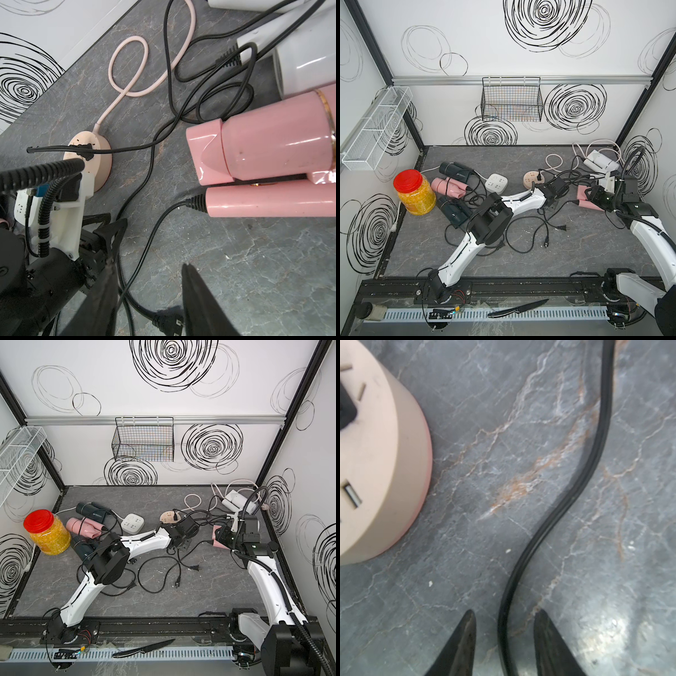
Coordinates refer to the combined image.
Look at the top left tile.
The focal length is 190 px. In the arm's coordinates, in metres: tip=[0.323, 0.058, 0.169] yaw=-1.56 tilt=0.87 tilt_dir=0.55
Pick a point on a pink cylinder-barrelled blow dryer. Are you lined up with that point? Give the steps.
Pink cylinder-barrelled blow dryer: at (293, 133)
Where the gripper would land, going straight down: (218, 243)
Error right in the picture ≈ 0.080 m
Error up in the picture ≈ 0.089 m
Picture right, in the arm's axes = (cos(yaw), sin(yaw)) = (cos(-1.56), sin(-1.56)) = (0.011, -1.000)
Picture up, in the arm's axes = (-sin(yaw), cos(yaw)) = (1.000, 0.011)
Move = error right * picture right + error up * picture up = 0.080 * (0.011, -1.000) + 0.089 * (1.000, 0.011) = (0.090, -0.079) m
New position = tip + move = (0.323, 0.058) + (0.090, -0.079) = (0.413, -0.021) m
Length of the move = sqrt(0.090^2 + (-0.079)^2) = 0.120 m
Lined up (within 0.02 m)? 0.120 >= 0.02, so no
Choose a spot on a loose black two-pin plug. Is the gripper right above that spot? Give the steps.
Loose black two-pin plug: at (166, 320)
Where the gripper would land, going straight down: (218, 243)
Error right in the picture ≈ -0.068 m
Error up in the picture ≈ -0.089 m
Picture right, in the arm's axes = (cos(yaw), sin(yaw)) = (cos(-1.56), sin(-1.56)) = (0.011, -1.000)
Picture up, in the arm's axes = (-sin(yaw), cos(yaw)) = (1.000, 0.011)
Move = error right * picture right + error up * picture up = -0.068 * (0.011, -1.000) + (-0.089) * (1.000, 0.011) = (-0.090, 0.067) m
New position = tip + move = (0.323, 0.058) + (-0.090, 0.067) = (0.233, 0.125) m
Length of the move = sqrt((-0.090)^2 + 0.067^2) = 0.112 m
Lined up (within 0.02 m)? 0.112 >= 0.02, so no
